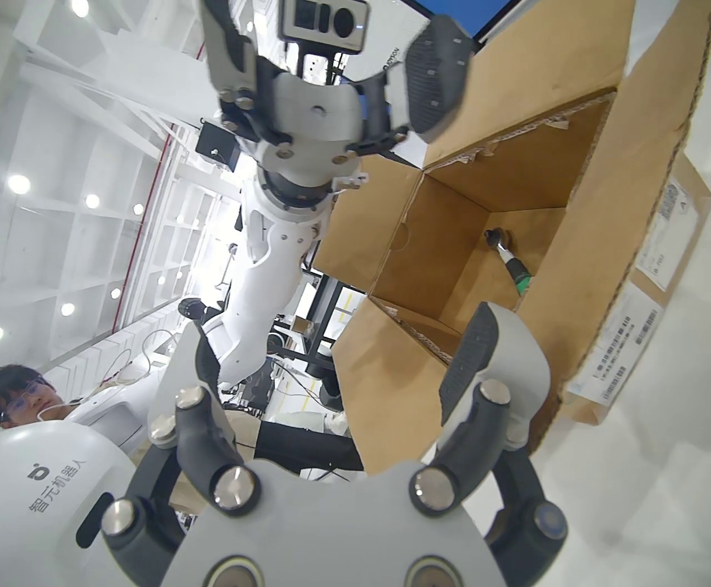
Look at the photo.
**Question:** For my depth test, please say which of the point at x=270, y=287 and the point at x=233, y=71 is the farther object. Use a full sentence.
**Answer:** Of the point at x=270, y=287 and the point at x=233, y=71, the camera is farther from the point at x=270, y=287.

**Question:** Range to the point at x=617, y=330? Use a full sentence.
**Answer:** In camera coordinates, the point at x=617, y=330 has a depth of 233 millimeters.

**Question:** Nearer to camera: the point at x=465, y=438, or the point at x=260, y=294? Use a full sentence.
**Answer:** From the camera's viewpoint, the closer of the point at x=465, y=438 and the point at x=260, y=294 is the point at x=465, y=438.

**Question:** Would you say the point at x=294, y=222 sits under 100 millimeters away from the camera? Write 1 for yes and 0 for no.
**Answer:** 0

